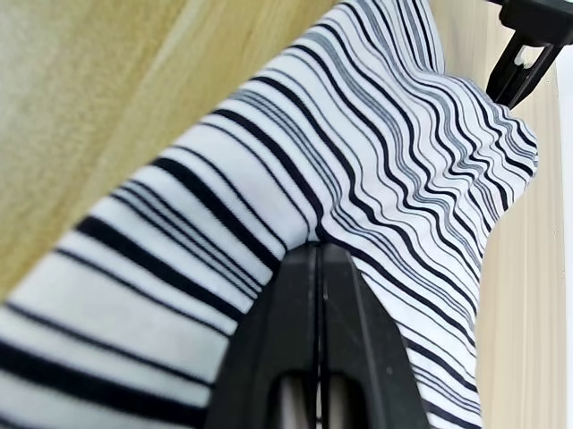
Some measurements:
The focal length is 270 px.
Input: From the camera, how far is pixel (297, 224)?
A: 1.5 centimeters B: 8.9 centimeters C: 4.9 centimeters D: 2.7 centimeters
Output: B
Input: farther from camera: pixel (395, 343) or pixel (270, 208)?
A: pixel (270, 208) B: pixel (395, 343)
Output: A
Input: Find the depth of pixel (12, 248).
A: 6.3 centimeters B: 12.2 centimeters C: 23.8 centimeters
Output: A
